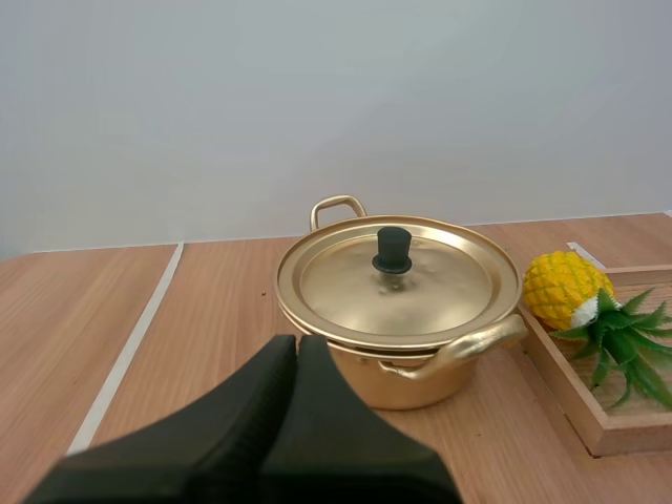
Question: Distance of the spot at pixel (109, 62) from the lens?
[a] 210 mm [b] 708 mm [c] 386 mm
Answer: [c]

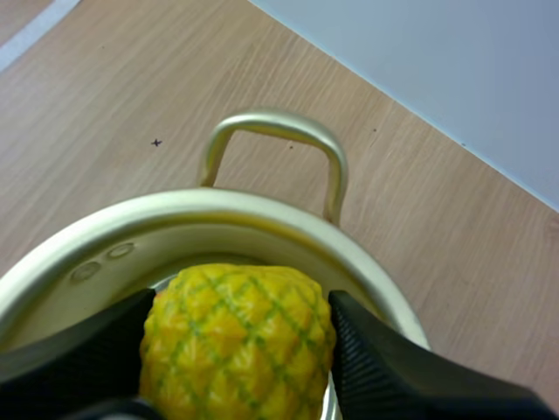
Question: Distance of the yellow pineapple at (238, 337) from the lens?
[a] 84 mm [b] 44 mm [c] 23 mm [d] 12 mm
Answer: [a]

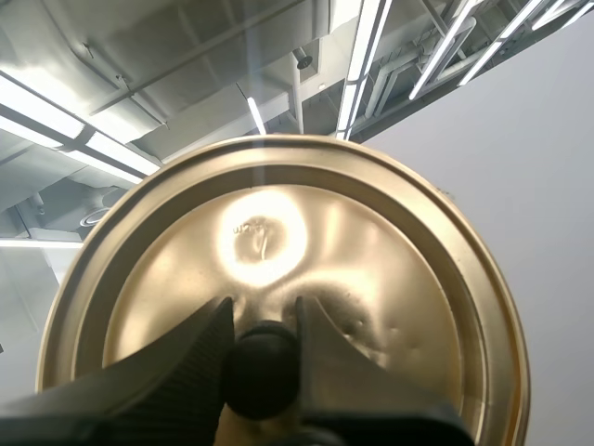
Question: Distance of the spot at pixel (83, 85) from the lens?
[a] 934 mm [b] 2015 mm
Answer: [b]

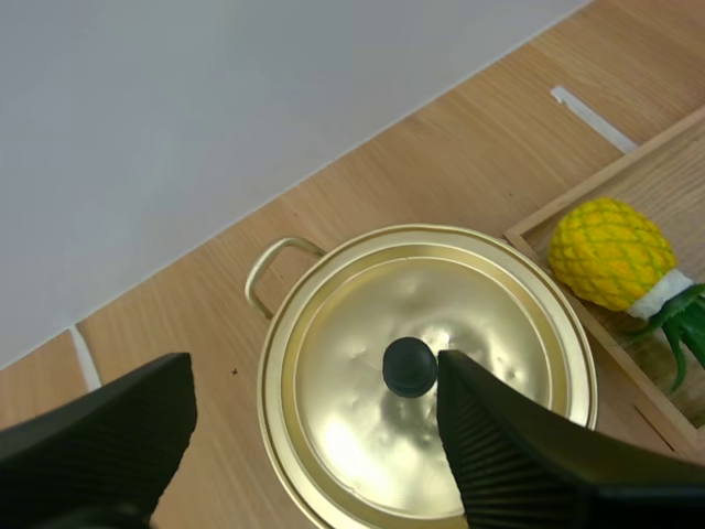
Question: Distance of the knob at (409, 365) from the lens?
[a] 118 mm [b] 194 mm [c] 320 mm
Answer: [b]

